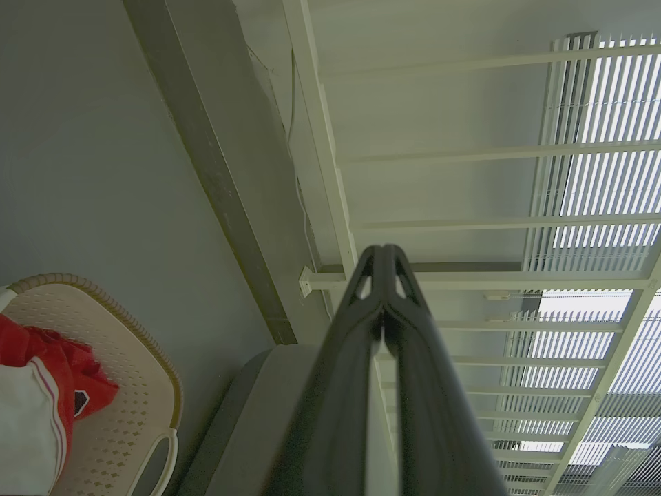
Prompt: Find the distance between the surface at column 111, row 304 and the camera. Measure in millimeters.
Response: Maybe 386 mm.

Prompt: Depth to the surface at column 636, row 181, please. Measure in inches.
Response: Depth: 28.6 in.

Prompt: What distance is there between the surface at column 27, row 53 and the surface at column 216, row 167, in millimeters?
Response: They're about 323 mm apart.

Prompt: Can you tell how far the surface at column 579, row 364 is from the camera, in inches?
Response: Approximately 41.5 in.

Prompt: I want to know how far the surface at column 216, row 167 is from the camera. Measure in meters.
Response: Somewhere near 0.703 m.

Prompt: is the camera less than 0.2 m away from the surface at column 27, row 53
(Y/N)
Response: N.

